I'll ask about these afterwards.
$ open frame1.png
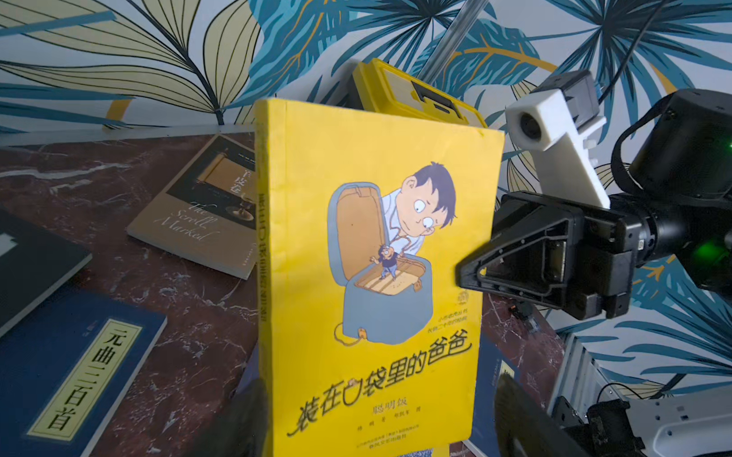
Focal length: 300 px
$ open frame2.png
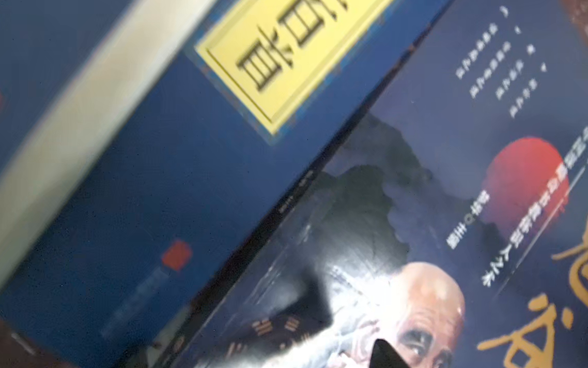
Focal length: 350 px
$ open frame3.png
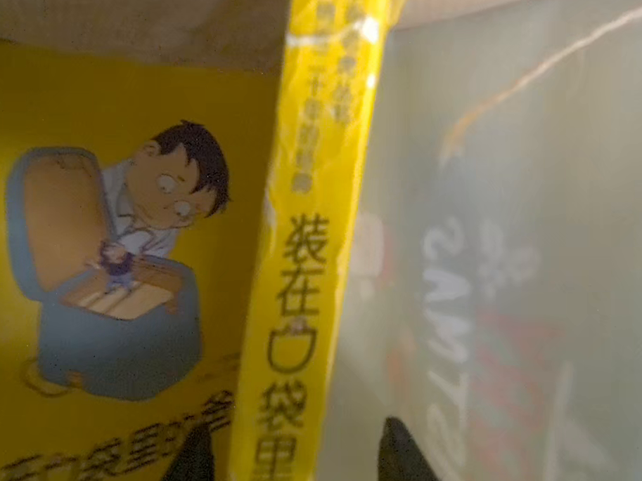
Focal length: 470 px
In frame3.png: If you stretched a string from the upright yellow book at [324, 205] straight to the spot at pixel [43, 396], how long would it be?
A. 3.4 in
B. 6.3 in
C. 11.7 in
B. 6.3 in
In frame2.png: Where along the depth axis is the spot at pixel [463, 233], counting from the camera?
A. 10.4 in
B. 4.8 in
B. 4.8 in
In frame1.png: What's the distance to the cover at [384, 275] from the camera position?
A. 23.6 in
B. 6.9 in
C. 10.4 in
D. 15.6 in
B. 6.9 in
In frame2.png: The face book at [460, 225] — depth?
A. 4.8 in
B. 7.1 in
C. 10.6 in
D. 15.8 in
A. 4.8 in
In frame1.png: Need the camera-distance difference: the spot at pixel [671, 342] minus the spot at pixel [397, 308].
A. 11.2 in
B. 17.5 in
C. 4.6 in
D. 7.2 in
B. 17.5 in
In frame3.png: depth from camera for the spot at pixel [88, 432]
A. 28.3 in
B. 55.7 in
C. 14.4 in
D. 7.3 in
D. 7.3 in
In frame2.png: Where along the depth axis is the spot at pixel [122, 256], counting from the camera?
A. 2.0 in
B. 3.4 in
B. 3.4 in
